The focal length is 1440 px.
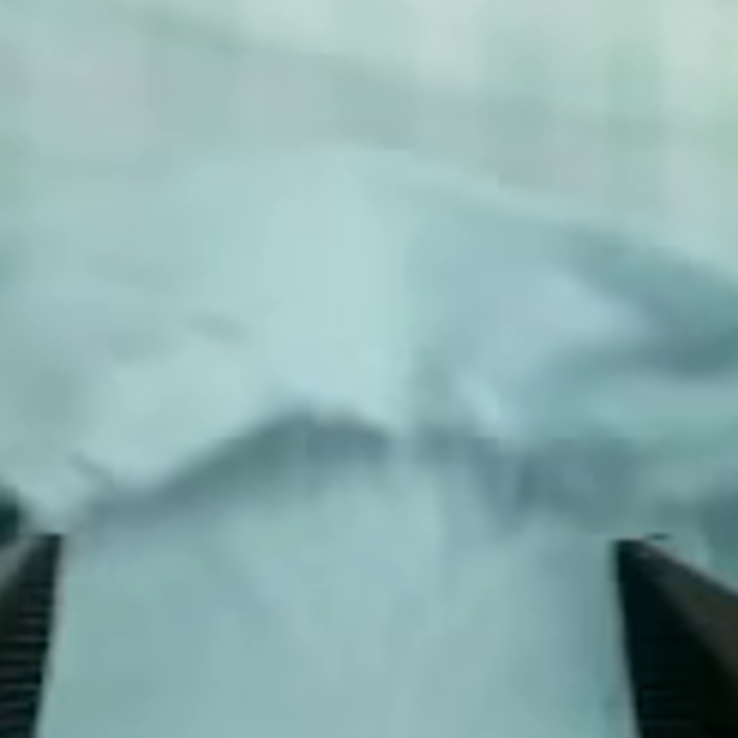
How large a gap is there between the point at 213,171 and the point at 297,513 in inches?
4.43

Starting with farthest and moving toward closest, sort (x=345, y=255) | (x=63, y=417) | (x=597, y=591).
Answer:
(x=597, y=591), (x=345, y=255), (x=63, y=417)

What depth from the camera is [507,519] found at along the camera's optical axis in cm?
53.6

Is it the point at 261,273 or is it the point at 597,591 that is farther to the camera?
the point at 597,591

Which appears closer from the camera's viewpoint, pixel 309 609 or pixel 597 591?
pixel 309 609

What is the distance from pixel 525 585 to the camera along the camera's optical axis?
542 mm

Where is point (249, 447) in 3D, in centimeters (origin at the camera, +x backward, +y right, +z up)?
(-45.3, -3.8, -2.5)

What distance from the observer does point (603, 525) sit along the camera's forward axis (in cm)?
57.5

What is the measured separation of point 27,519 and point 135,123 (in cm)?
12.1

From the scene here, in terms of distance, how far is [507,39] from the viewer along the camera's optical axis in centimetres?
54.2

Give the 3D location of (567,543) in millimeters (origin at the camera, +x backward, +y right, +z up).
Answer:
(-560, 77, -67)

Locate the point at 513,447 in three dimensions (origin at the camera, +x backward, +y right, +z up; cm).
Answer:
(-54.0, 5.4, -2.9)

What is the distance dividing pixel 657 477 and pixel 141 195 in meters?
0.272

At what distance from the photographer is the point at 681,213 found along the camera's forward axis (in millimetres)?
617

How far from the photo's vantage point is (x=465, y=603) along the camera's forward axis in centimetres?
51.9

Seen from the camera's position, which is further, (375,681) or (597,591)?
(597,591)

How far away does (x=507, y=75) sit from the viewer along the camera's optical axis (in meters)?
0.542

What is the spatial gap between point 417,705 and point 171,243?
7.29 inches

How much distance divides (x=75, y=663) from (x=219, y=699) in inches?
2.14

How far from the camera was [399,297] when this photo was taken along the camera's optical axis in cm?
50.1

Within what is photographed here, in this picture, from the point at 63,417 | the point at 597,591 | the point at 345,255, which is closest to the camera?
the point at 63,417

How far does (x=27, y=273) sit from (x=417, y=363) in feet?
0.508

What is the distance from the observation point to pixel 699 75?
630 mm
